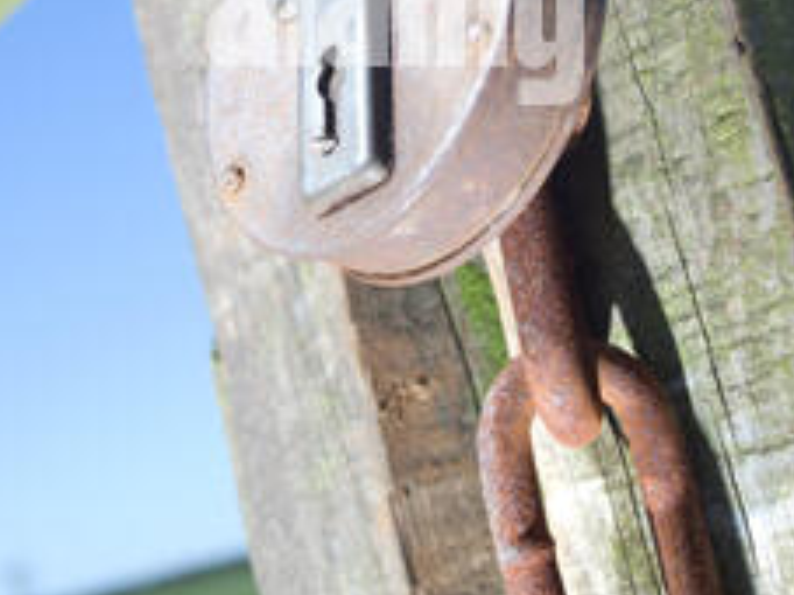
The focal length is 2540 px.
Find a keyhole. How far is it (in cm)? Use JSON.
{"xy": [327, 103], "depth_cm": 40.0}
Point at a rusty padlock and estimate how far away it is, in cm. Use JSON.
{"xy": [403, 8], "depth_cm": 39.1}
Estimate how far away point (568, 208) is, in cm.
41.3
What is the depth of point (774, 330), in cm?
38.4
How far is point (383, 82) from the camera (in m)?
0.390
